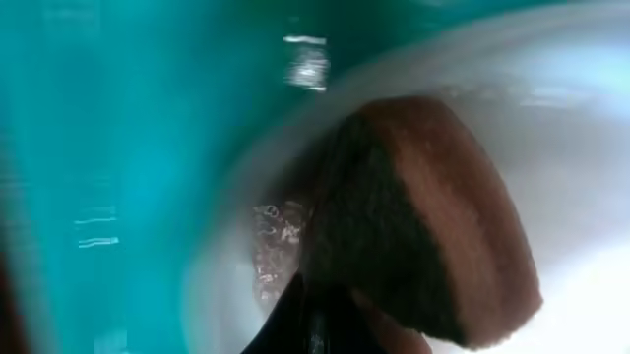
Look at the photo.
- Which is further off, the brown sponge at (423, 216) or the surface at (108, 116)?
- The surface at (108, 116) is further away.
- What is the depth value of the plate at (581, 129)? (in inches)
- I'd say 3.1 in.
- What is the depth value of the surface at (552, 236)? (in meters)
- I'd say 0.093 m.
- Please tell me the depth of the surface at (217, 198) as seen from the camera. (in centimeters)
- 9.9 cm or so.
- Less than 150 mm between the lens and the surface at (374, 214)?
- Yes.
